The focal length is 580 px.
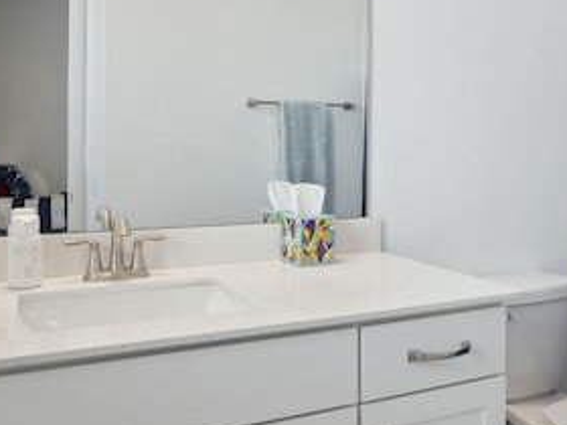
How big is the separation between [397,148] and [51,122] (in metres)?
0.98

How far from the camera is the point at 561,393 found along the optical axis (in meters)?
1.96

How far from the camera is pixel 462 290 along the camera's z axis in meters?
1.27

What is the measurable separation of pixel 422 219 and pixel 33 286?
113 centimetres

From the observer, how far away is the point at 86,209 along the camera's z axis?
139cm

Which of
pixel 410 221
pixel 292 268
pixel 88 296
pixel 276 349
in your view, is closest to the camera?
pixel 276 349

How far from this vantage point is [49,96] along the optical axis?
1341 millimetres

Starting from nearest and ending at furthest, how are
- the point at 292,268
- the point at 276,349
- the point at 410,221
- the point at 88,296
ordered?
1. the point at 276,349
2. the point at 88,296
3. the point at 292,268
4. the point at 410,221

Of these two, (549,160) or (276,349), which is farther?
(549,160)

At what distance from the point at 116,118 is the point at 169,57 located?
0.69ft

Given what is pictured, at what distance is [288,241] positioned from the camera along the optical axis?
5.00ft

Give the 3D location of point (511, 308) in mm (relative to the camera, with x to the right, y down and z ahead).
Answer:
(669, 279, 1759)

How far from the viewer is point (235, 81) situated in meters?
1.55

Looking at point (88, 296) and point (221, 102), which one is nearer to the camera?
point (88, 296)

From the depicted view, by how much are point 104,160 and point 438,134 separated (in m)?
1.02

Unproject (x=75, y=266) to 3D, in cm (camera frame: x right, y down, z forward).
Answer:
(-49, 12, 136)

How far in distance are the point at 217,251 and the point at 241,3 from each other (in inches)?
26.5

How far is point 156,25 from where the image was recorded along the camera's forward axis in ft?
4.74

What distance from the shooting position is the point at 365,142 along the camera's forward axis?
1.71m

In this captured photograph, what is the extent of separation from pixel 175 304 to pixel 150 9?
0.74 m

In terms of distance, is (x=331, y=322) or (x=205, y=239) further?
(x=205, y=239)

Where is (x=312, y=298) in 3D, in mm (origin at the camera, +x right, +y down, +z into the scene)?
(58, 171, 1194)

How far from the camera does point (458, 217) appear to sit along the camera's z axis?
1878mm
